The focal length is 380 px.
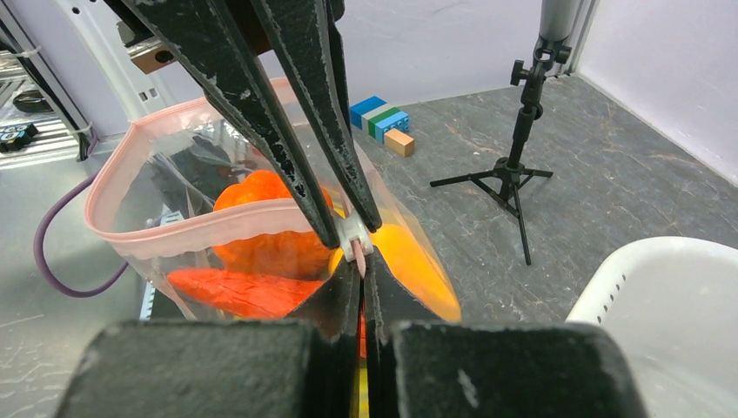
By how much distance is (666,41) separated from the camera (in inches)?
24.94

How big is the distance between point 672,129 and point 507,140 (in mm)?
282

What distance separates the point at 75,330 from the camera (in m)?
0.440

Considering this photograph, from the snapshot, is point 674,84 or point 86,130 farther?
point 86,130

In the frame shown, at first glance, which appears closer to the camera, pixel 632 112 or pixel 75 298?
pixel 75 298

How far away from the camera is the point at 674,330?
0.346 meters

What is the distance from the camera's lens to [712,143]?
592 millimetres

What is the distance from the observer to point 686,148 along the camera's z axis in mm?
610

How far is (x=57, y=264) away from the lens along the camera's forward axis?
20.28 inches

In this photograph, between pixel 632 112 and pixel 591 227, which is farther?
pixel 632 112

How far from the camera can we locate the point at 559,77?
2.703ft

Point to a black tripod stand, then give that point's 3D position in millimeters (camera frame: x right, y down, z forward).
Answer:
(521, 131), at (184, -94, 446)

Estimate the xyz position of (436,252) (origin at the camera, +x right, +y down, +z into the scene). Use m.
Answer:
(0.090, 0.056, 0.491)

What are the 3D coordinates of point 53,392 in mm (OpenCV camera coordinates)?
(-328, 190, 391)

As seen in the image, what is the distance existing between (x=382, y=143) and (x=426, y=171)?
0.107 m

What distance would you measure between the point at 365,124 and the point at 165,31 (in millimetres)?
609

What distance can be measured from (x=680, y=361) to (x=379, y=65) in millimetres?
659

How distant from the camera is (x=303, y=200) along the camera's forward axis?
10.6cm
